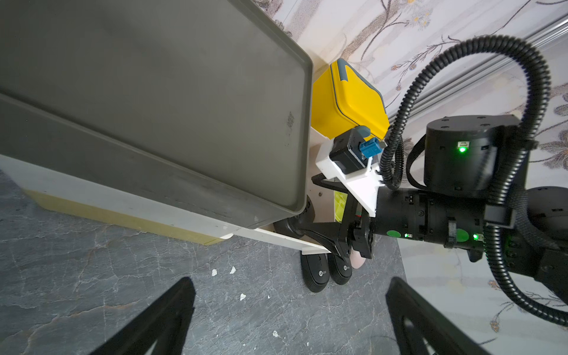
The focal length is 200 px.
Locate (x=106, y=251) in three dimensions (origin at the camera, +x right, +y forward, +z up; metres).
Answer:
(-0.214, 0.233, -0.083)

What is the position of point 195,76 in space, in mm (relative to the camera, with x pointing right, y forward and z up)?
(-68, 144, 68)

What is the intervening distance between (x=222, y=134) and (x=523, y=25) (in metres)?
0.94

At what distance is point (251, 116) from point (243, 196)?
2.67 inches

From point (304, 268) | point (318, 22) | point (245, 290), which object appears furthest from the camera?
point (318, 22)

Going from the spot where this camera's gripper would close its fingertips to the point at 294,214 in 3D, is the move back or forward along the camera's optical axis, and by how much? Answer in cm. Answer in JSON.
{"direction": "forward", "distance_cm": 5.8}

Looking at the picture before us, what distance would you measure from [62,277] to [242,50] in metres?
0.28

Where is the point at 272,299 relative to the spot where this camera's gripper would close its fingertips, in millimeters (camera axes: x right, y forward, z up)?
(-28, 245, -149)

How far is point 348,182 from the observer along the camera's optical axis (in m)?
0.20

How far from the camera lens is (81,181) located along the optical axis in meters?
0.14

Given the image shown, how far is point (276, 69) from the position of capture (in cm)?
20.8

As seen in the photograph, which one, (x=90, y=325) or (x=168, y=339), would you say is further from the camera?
(x=90, y=325)

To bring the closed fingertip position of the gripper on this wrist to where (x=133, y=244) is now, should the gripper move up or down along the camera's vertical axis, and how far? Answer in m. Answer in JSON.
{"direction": "down", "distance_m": 0.032}

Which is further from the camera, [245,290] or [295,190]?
[245,290]

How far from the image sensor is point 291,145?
0.18 meters

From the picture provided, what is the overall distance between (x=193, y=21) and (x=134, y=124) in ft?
0.34

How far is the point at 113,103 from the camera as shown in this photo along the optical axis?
107mm

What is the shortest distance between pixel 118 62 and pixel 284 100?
128 mm

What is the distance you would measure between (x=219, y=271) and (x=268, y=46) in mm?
294

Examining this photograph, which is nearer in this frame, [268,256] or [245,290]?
[245,290]

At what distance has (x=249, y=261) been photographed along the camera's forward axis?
337 mm

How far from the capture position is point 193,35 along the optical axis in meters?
0.15

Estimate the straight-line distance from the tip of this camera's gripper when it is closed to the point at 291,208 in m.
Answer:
0.07

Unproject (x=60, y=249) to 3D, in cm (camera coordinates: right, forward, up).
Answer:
(-24.3, 21.1, -7.4)

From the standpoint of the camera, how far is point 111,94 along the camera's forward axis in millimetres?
107

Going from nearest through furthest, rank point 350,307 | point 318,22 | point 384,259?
1. point 350,307
2. point 318,22
3. point 384,259

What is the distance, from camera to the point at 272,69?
204 mm
